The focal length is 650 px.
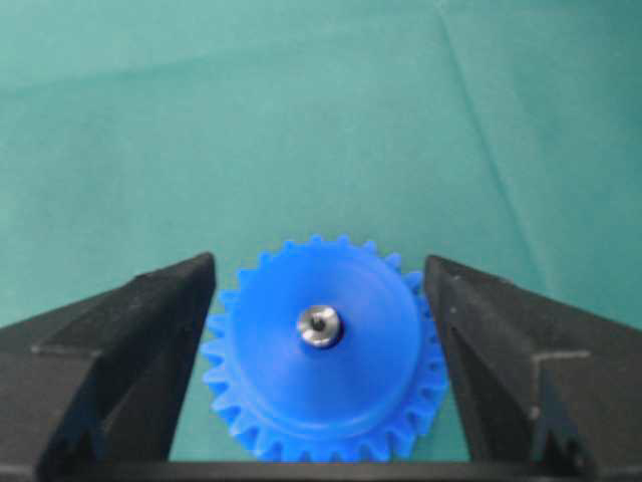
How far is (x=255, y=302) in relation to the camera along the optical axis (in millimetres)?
200

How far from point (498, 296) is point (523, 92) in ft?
0.633

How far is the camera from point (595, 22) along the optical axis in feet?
0.989

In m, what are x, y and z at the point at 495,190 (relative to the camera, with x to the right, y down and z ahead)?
(0.072, -0.024, 0.264)

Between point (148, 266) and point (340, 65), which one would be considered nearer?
point (148, 266)

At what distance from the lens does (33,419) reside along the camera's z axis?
8.0cm

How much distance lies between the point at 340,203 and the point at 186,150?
73 mm

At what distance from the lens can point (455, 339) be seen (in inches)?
5.27

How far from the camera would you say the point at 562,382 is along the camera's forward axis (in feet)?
0.286

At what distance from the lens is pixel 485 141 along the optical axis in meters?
0.276

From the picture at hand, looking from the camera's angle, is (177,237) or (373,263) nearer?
(373,263)

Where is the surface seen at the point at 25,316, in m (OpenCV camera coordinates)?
(-0.113, 0.026, 0.252)

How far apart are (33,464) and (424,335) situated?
0.452ft

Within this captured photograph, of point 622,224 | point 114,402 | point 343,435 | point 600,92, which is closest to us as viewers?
point 114,402

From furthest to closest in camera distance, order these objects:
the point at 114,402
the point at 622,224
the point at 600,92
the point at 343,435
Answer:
the point at 600,92 > the point at 622,224 > the point at 343,435 > the point at 114,402

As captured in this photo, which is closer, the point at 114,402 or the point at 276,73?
the point at 114,402

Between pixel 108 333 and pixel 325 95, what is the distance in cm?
20.9

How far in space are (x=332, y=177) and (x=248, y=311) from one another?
9.3cm

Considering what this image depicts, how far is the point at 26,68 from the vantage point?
310 mm

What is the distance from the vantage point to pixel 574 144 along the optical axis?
0.893ft

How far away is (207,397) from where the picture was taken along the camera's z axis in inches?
9.16

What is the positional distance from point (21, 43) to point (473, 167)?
0.224 meters

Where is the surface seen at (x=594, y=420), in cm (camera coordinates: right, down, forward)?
(3.4, 2.1, 7.9)
